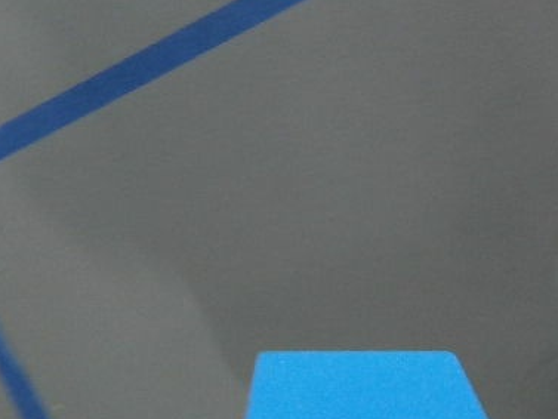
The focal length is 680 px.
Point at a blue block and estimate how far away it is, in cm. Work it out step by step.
Position in the image: (329, 412)
Endpoints: (247, 412), (483, 412)
Size in the image = 483 - 247 = 236 px
Actual size ≈ 4.6 cm
Distance = focal length × actual size / size in the image = 680 × 4.6 / 236 = 13.3 cm
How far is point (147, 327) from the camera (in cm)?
24.7
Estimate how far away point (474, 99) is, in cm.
21.9
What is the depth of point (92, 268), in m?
0.249
